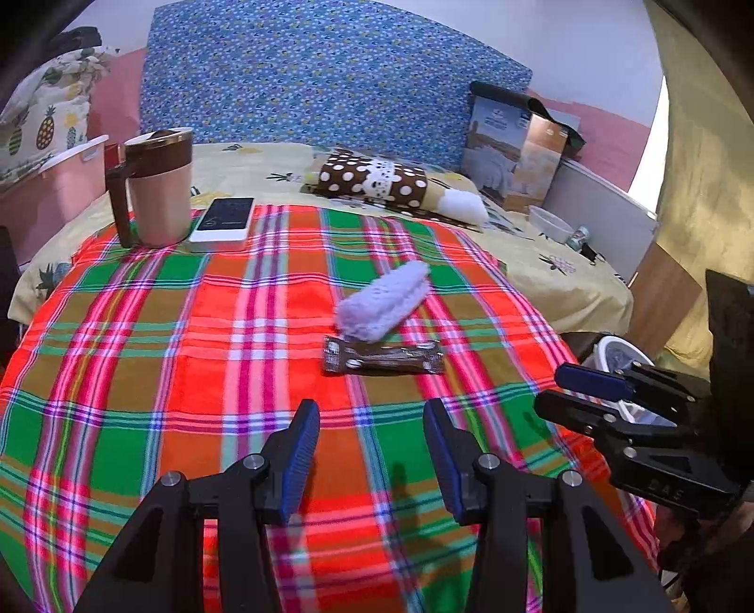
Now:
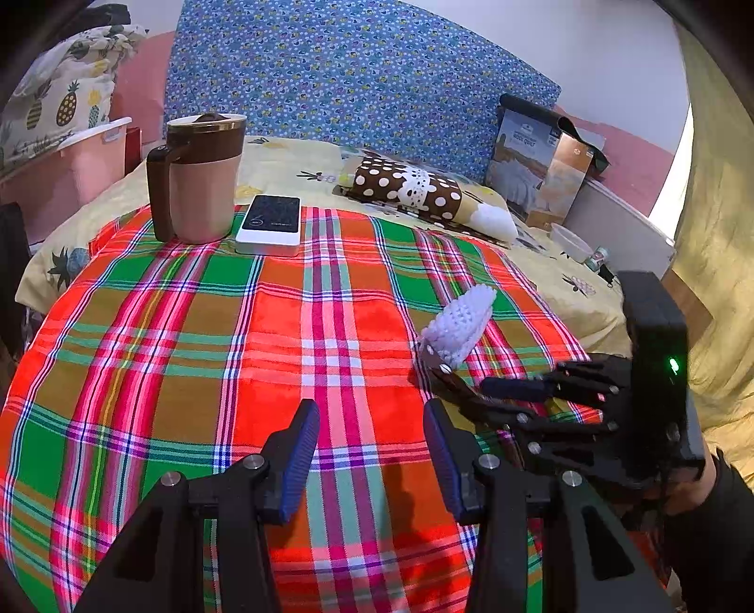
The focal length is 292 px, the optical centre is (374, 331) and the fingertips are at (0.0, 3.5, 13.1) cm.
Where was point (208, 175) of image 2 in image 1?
[162, 186]
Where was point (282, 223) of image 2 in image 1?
[233, 222]
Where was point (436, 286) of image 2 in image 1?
[377, 266]
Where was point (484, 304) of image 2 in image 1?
[411, 279]
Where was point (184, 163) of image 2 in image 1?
[140, 177]
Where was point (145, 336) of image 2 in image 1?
[108, 328]
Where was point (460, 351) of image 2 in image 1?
[378, 323]
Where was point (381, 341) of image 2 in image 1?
[309, 318]
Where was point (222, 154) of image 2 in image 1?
[173, 165]
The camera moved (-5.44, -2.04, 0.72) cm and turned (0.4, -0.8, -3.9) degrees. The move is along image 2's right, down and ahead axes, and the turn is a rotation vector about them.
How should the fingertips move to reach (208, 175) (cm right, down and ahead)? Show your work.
In image 1: (162, 186)
Lens distortion: too large to triangulate
Depth by eye ≈ 21.4 cm
Right of the camera ≈ -15.8 cm
Down from the camera ≈ -14.8 cm
From the fingertips = (right, down, depth) − fingertips = (-15.8, -14.8, 21.4) − (0.0, 3.5, 13.1) = (-15.8, -18.3, 8.3) cm
Would closing now pinch that exact spot? no
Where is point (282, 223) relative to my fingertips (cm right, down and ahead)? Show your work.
In image 1: (233, 222)
Lens distortion: too large to triangulate
Depth by eye ≈ 30.4 cm
Right of the camera ≈ -10.5 cm
Down from the camera ≈ -12.2 cm
From the fingertips = (right, down, depth) − fingertips = (-10.5, -12.2, 30.4) − (0.0, 3.5, 13.1) = (-10.5, -15.7, 17.3) cm
Would closing now pinch that exact spot? no
